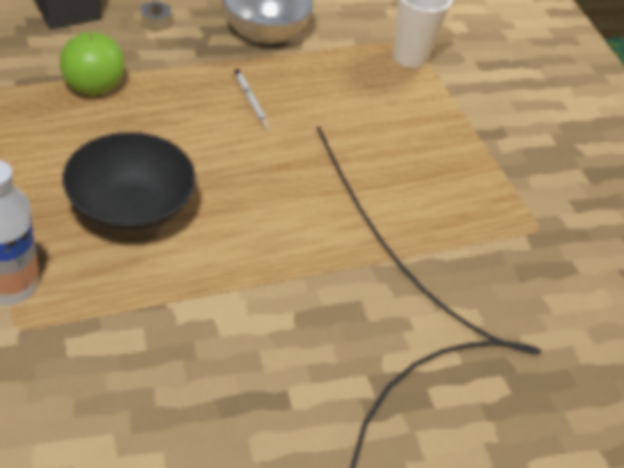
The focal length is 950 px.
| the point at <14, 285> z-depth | 0.869 meters. |
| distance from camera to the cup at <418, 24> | 1.157 meters. |
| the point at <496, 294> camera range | 0.972 meters. |
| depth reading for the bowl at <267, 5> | 1.249 meters. |
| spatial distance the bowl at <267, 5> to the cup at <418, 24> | 0.217 meters. |
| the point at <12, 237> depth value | 0.824 meters. |
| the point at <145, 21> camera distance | 1.195 meters. |
